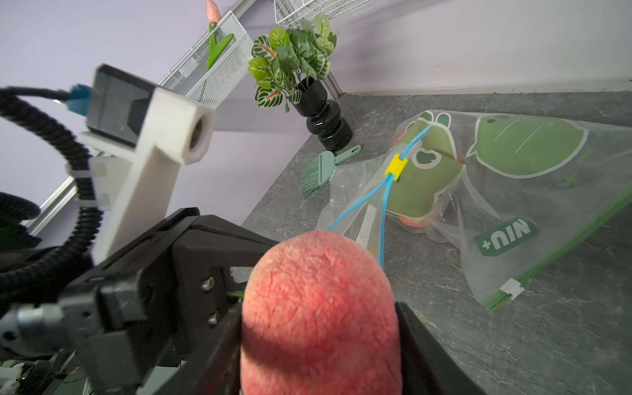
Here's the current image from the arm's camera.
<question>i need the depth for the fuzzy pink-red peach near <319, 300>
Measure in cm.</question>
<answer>Around 7.3 cm.</answer>
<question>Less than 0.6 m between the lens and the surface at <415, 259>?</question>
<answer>Yes</answer>
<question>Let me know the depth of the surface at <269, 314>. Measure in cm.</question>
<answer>Close to 7.6 cm.</answer>
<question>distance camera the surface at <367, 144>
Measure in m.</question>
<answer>0.576 m.</answer>
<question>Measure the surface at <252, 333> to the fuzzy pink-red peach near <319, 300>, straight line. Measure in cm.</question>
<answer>About 2.7 cm.</answer>
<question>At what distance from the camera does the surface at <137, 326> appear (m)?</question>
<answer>The surface at <137, 326> sits about 0.097 m away.</answer>
